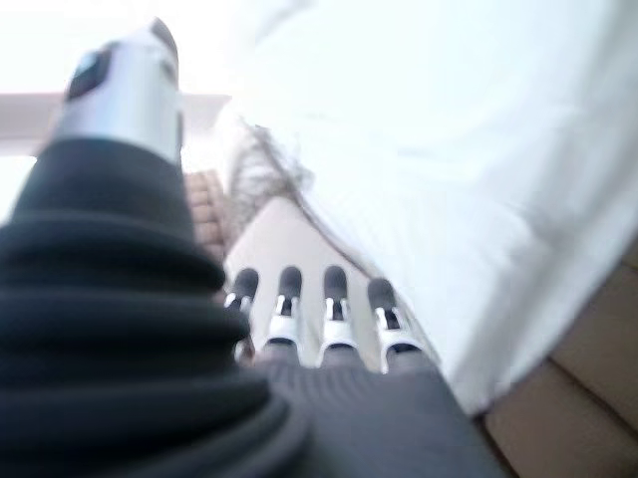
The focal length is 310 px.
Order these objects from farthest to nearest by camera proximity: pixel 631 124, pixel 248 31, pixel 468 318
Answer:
pixel 248 31 > pixel 468 318 > pixel 631 124

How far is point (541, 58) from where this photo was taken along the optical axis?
11.63 inches

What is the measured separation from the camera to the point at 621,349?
0.395 meters

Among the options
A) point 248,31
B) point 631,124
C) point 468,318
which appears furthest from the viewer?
point 248,31

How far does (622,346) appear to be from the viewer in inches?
15.49

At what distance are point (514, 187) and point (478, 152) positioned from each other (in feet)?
0.180

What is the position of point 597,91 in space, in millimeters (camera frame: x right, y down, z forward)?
(259, -112, 278)

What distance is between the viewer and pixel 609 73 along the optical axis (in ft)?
0.889

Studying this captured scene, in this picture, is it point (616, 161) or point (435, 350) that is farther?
point (435, 350)

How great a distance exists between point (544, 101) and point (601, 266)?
222 mm

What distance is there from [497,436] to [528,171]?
51.7cm

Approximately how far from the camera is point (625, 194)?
329 millimetres

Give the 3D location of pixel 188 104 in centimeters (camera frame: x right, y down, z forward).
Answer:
(-97.3, -103.3, 281.5)

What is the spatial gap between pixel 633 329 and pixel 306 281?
0.470 metres

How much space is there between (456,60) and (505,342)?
0.371m

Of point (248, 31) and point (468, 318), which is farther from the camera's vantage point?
point (248, 31)

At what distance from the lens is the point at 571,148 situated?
30.2cm

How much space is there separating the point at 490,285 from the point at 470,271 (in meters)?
0.027

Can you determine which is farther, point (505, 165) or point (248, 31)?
point (248, 31)

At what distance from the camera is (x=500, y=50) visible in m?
0.326

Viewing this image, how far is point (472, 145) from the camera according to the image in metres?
0.368

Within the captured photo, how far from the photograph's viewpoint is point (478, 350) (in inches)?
17.03

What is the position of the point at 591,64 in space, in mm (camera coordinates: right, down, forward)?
(247, -131, 270)
